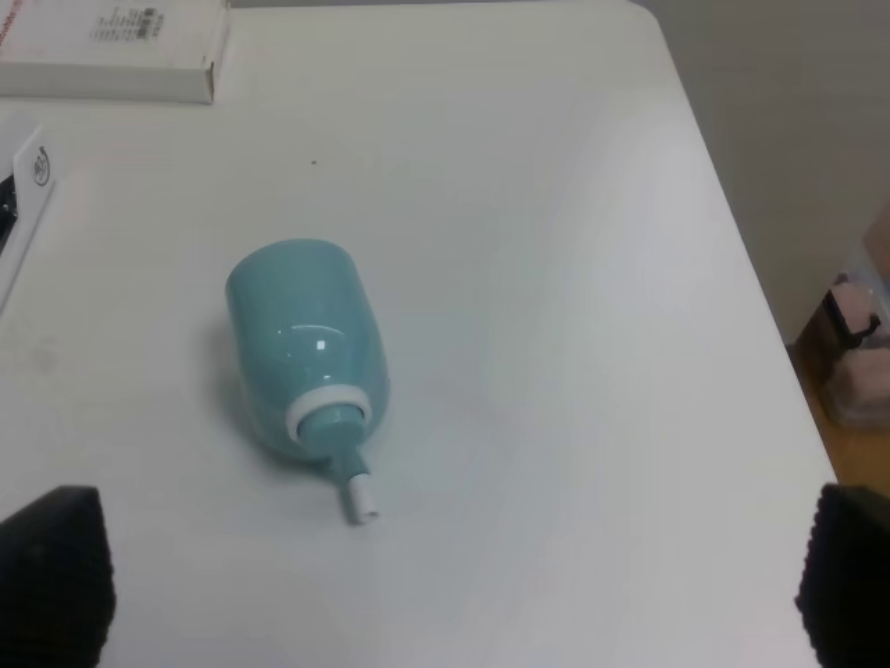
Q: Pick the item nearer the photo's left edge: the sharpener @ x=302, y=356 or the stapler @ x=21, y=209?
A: the stapler
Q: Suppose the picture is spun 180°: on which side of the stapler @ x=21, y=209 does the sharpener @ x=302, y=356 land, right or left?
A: left
